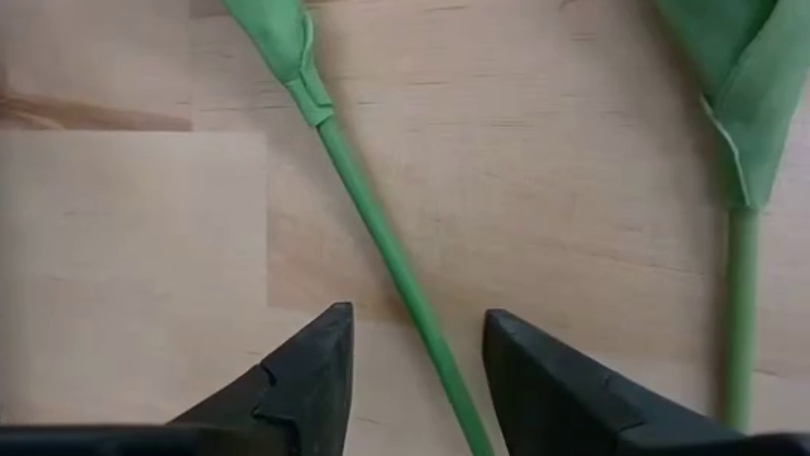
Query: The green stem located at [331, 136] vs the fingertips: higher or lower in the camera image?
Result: higher
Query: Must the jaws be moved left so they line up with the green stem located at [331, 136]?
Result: yes
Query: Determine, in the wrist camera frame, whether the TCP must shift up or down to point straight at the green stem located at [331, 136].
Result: up
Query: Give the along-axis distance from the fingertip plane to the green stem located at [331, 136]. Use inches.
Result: 0.3 inches
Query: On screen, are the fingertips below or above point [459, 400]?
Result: above
